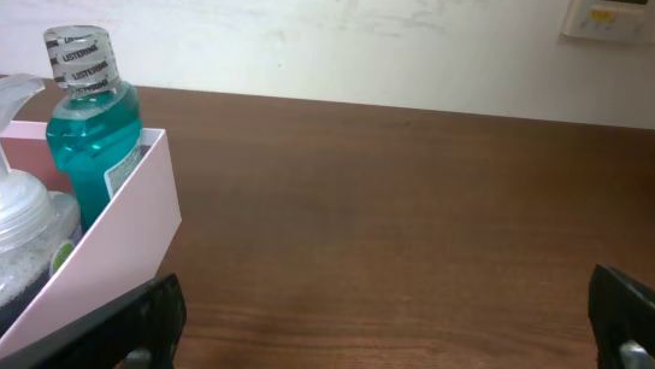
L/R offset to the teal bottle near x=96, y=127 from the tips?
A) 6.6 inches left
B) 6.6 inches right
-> A
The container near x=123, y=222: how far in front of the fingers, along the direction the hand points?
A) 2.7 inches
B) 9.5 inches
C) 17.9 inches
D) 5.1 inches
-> D
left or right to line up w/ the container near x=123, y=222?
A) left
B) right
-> A
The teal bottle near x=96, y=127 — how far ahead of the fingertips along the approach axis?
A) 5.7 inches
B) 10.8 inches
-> A
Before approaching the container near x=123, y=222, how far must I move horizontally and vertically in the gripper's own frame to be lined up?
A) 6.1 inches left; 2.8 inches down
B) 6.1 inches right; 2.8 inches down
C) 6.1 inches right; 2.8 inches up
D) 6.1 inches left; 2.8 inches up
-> A
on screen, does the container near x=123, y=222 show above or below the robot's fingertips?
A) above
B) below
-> A
